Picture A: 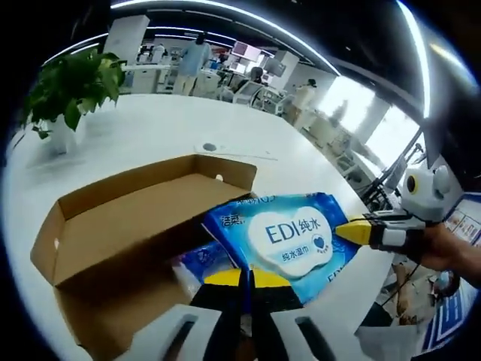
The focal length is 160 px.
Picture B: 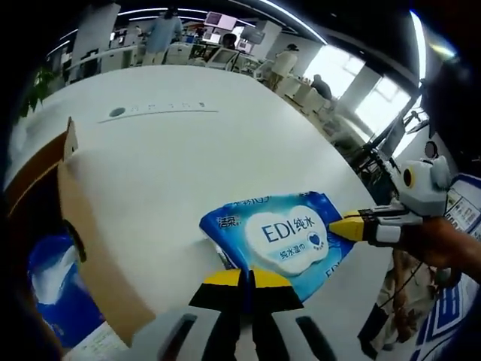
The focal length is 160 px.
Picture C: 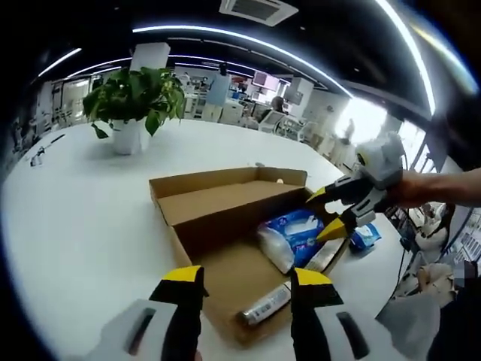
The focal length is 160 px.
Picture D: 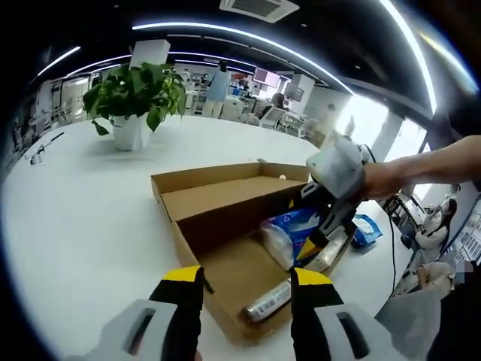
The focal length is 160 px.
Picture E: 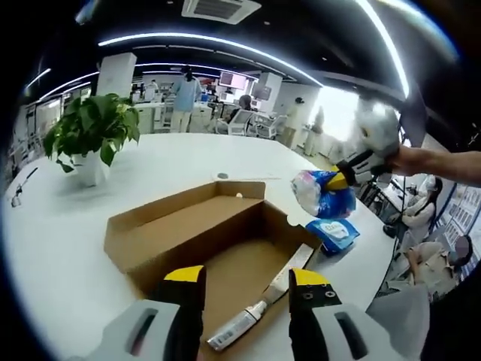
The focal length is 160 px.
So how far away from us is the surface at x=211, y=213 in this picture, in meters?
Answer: Around 0.296 m
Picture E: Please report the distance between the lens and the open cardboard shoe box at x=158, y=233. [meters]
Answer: Around 0.233 m
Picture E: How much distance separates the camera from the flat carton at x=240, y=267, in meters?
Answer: Around 0.281 m
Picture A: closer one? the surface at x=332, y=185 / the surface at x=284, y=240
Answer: The surface at x=284, y=240
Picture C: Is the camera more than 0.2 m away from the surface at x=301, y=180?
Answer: Yep
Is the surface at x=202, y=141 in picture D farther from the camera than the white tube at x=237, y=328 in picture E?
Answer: Yep
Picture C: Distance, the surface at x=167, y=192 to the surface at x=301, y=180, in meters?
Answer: Around 0.293 m
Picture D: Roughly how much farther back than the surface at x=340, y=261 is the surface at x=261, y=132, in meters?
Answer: Around 0.640 m
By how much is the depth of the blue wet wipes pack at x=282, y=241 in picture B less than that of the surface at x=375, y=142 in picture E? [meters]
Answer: 0.057 m
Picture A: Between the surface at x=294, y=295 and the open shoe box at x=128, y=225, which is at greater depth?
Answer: The open shoe box at x=128, y=225
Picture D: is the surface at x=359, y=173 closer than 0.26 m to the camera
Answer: Yep
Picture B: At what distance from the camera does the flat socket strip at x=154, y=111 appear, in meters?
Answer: Around 0.260 m
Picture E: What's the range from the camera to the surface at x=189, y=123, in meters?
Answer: Around 2.443 m
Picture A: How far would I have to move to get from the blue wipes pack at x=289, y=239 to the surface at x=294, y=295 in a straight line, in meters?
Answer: Around 0.068 m
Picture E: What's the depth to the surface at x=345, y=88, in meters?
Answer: Around 3.222 m
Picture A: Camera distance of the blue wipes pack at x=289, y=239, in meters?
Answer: Around 0.137 m
